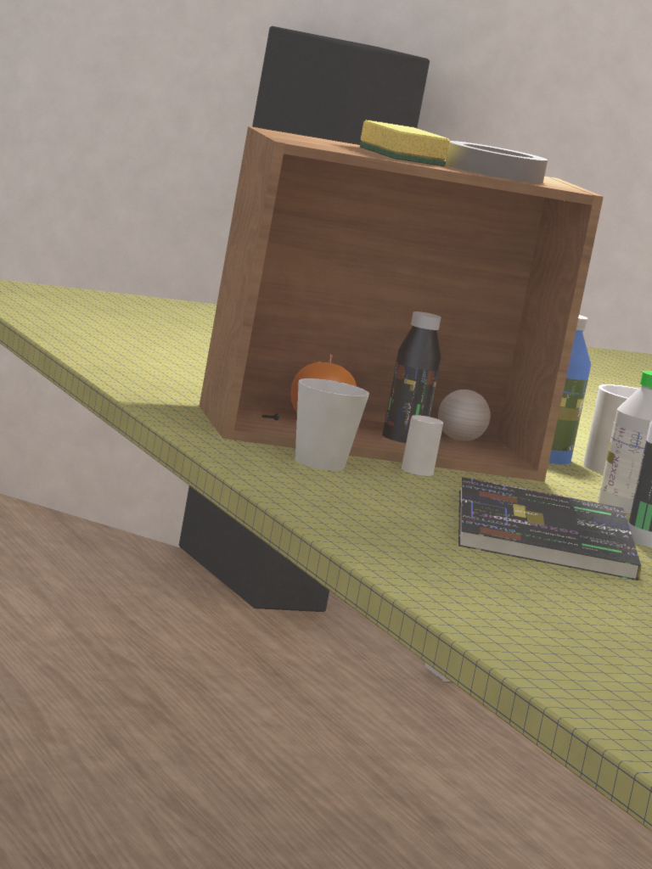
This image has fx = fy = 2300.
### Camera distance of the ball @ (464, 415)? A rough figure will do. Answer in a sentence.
Looking through the camera, the ball @ (464, 415) is about 8 feet away.

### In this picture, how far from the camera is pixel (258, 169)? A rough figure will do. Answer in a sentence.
The distance between the lens and pixel (258, 169) is 8 feet.

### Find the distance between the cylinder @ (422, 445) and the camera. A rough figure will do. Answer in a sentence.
The estimated depth of the cylinder @ (422, 445) from the camera is 8 feet.

